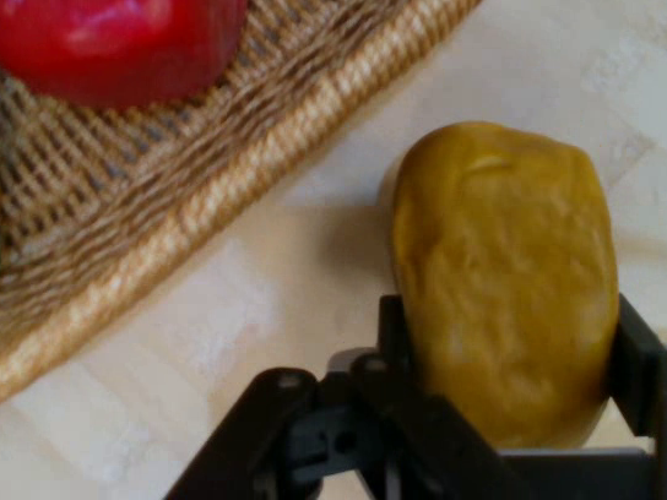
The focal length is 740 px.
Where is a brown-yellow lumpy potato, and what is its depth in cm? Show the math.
Position in the image: (506, 270)
Opposite edges: (399, 284), (617, 284)
Apparent span = 617 - 399 = 218 px
Real span: about 4.6 cm
Distance = focal length * real span / apparent span = 740 * 4.6 / 218 = 15.6 cm
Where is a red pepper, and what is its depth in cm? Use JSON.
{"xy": [109, 9], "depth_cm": 17.7}
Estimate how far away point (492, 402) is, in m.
0.15
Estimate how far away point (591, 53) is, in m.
0.23
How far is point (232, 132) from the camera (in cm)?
23.2
